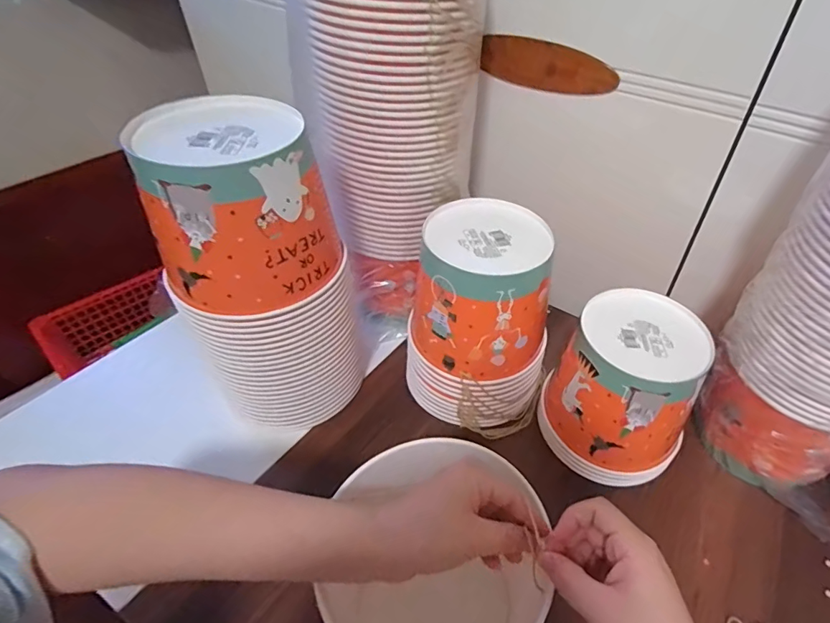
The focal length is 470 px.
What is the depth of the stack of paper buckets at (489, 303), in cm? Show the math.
Edges: (493, 198), (472, 431)
Physical size ≈ 26.2 cm
Apparent size = √((493 − 472)² + (431 − 198)²) = 234 px
Distance = focal length × physical size ÷ apparent size = 470 × 26.2 ÷ 234 = 52.6 cm
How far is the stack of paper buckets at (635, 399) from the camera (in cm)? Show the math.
Edges: (671, 299), (582, 476)
Physical size ≈ 21.6 cm
Apparent size = √((671 − 582)² + (476 − 299)²) = 198 px
Distance = focal length × physical size ÷ apparent size = 470 × 21.6 ÷ 198 = 51.3 cm
